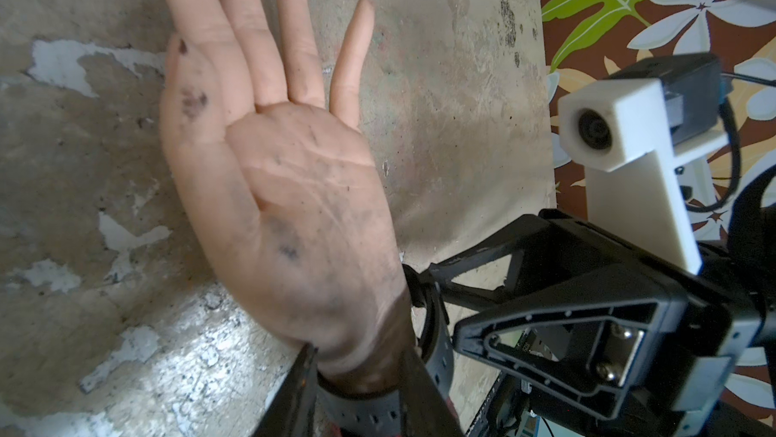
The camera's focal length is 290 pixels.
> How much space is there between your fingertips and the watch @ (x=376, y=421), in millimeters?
33
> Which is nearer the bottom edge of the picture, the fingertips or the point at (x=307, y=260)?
the fingertips
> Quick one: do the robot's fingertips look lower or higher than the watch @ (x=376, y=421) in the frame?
higher
